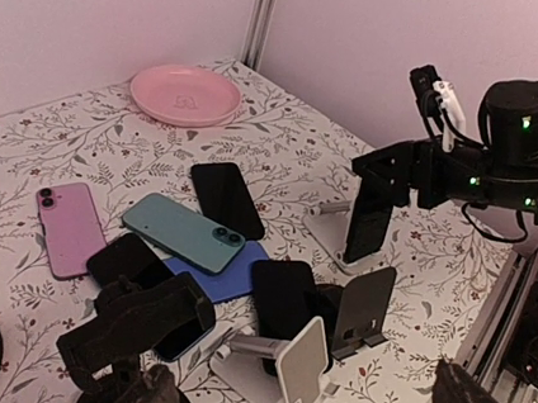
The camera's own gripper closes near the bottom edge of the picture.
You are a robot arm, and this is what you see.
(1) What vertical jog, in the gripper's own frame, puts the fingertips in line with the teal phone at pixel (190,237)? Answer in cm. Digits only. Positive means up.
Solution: -19.6
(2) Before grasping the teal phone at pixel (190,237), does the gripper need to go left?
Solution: yes
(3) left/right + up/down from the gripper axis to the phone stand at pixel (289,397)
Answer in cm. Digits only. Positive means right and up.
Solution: (-1.3, -22.4)
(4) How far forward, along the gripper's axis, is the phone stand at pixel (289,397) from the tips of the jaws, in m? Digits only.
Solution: 0.150
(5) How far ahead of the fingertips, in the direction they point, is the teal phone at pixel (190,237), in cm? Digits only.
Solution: 34.5
